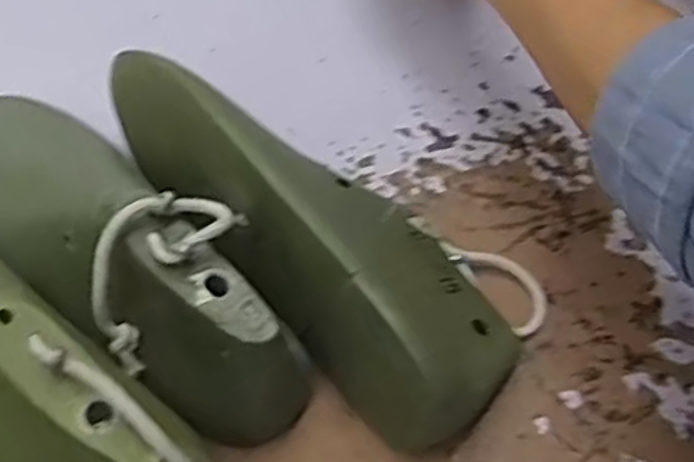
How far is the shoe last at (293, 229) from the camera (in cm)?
40.6
